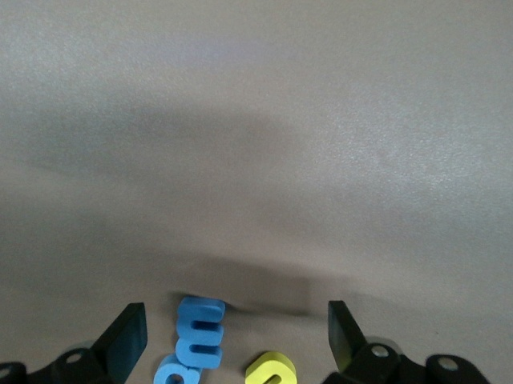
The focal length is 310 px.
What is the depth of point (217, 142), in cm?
15.2
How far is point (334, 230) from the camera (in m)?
0.156
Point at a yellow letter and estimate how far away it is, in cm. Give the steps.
Pixel: (272, 370)
Edges: (248, 367), (294, 367)
Size in the image = 294 - 248 = 46 px
Actual size ≈ 2.5 cm
Distance = focal length · actual size / size in the image = 310 · 2.5 / 46 = 16.8 cm
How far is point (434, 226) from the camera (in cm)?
15.4
